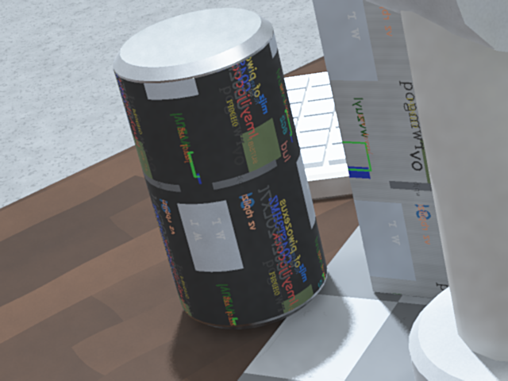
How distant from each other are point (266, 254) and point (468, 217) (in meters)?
0.137

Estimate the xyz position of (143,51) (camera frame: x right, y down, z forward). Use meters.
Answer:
(-0.044, -0.055, 0.525)

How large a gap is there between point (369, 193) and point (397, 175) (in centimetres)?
1.7

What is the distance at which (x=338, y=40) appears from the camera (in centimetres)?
50.6

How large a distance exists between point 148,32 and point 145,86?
0.044 meters

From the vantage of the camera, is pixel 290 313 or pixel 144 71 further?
pixel 290 313

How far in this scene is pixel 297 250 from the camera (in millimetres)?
548

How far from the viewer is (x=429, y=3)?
374 mm

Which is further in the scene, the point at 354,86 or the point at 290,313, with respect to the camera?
the point at 290,313

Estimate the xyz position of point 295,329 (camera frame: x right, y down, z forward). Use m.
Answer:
(0.017, 0.058, 0.550)

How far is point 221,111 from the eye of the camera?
510 mm

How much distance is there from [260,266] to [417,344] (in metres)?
0.098

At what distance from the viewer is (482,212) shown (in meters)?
0.415

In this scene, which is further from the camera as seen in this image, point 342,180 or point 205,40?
point 342,180

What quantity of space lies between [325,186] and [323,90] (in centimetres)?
9.6

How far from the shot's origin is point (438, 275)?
539 mm

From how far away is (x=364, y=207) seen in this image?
0.541 m

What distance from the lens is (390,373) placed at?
1.669ft

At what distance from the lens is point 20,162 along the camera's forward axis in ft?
10.166

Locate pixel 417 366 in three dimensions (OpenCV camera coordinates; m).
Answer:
(0.056, 0.060, 0.456)

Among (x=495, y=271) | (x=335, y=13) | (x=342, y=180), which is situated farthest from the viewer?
(x=342, y=180)

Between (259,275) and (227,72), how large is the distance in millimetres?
89

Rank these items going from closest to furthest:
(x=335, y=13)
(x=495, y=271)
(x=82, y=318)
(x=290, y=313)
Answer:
(x=495, y=271) → (x=335, y=13) → (x=290, y=313) → (x=82, y=318)
